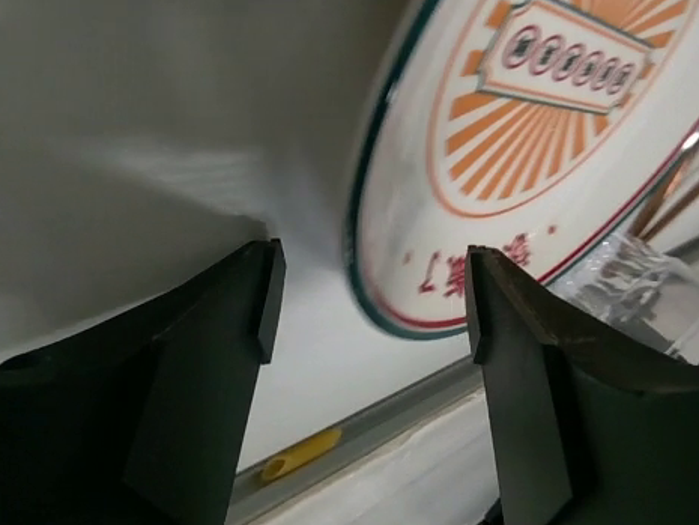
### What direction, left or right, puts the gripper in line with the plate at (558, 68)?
right

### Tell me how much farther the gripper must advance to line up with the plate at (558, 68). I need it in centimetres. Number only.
5.9

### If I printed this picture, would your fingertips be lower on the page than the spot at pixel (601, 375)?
no

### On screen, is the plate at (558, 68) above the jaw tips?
yes

